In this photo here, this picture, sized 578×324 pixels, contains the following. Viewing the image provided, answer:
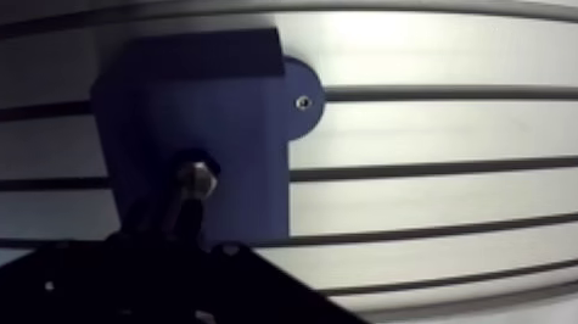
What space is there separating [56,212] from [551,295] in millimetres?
390

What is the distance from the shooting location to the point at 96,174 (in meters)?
0.26

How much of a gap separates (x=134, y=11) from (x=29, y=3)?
58 mm

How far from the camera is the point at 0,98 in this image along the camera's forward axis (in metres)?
0.23

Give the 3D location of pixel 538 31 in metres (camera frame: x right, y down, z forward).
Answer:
(0.144, -0.074, 0.231)

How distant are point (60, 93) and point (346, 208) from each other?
0.18 meters

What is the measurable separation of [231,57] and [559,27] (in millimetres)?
190

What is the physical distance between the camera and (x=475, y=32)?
0.757 feet

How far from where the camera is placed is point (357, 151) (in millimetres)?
264

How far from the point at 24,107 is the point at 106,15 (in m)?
0.08

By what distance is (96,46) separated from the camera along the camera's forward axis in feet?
0.73

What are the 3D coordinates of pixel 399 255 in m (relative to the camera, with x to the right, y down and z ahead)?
(0.076, 0.063, 0.308)

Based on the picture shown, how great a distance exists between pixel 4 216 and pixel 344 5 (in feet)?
0.84

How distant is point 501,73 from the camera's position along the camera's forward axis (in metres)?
0.24

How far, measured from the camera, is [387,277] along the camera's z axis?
318mm

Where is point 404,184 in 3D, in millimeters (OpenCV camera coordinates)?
(70, 14, 279)

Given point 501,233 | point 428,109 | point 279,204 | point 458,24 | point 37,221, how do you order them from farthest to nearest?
1. point 501,233
2. point 37,221
3. point 428,109
4. point 458,24
5. point 279,204

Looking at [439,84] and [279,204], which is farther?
[439,84]

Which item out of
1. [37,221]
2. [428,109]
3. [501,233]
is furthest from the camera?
[501,233]

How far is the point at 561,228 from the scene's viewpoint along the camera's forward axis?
1.016ft

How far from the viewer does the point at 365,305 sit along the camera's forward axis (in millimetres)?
335

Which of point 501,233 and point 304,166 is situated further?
point 501,233
